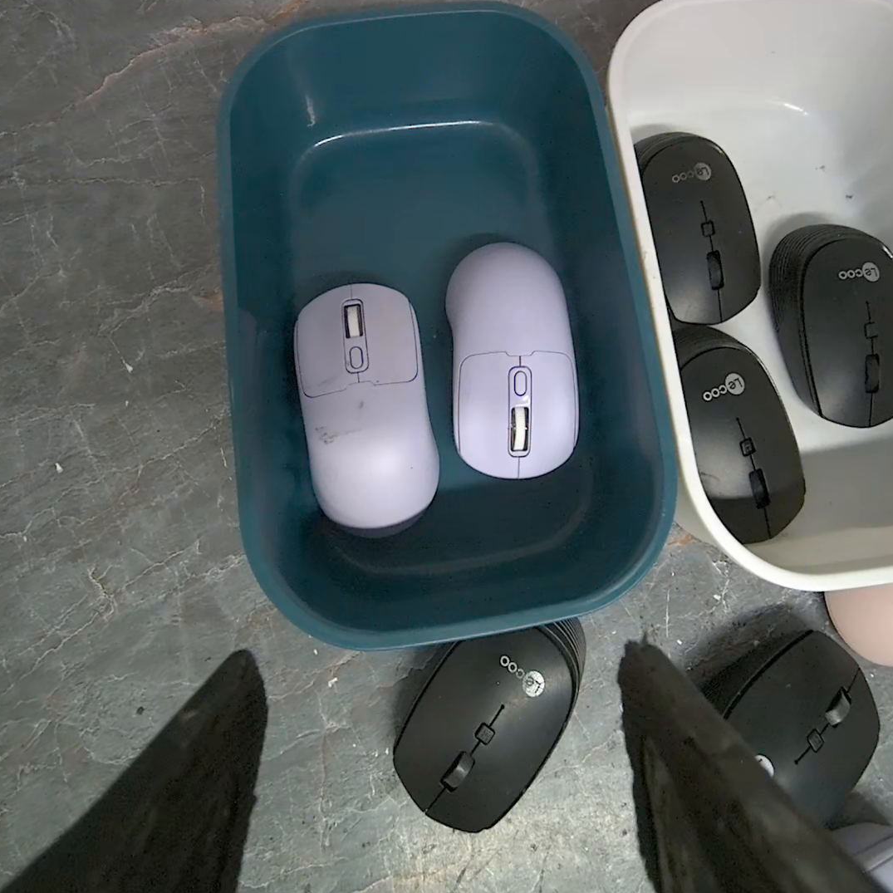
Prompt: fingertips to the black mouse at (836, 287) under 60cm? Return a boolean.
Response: true

